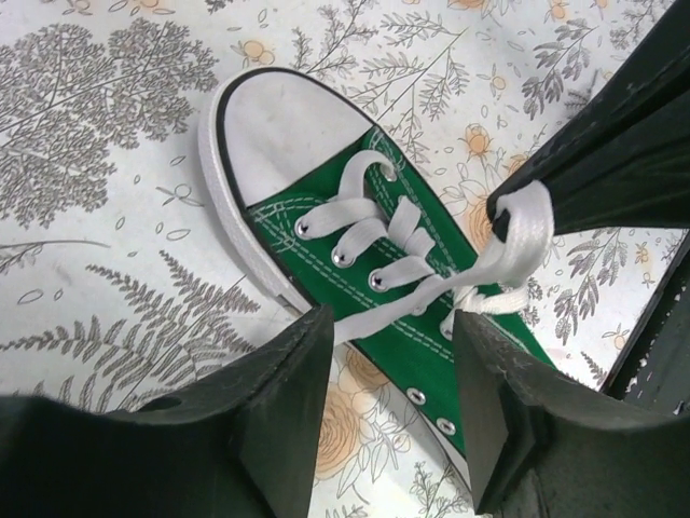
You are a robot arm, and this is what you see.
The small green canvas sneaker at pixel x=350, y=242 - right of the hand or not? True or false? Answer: false
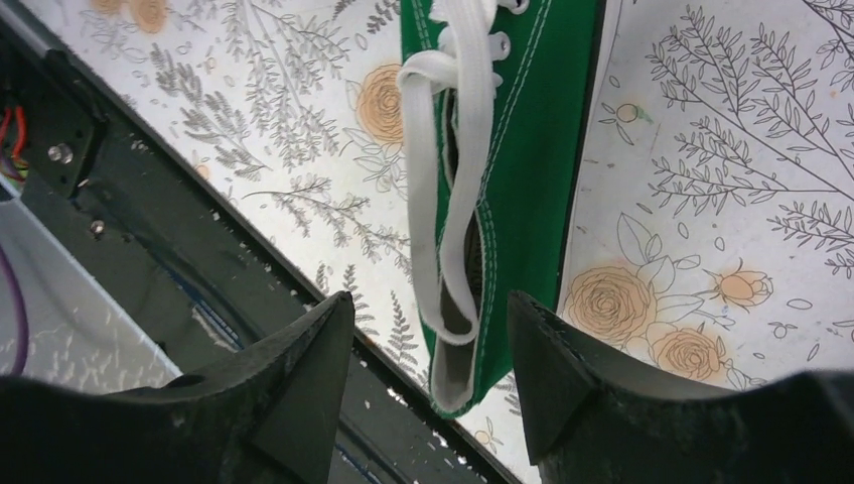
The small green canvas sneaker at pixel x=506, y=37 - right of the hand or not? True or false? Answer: true
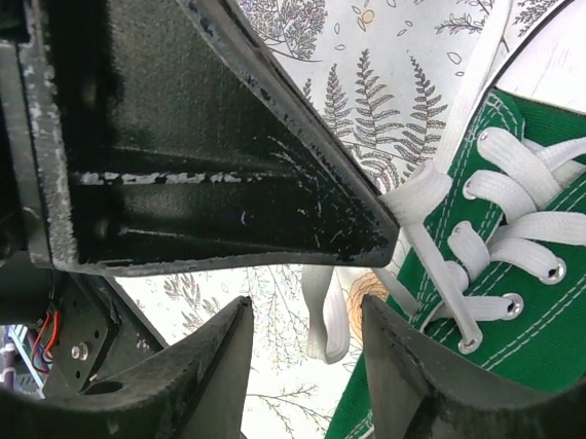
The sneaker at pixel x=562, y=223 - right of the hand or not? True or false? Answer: true
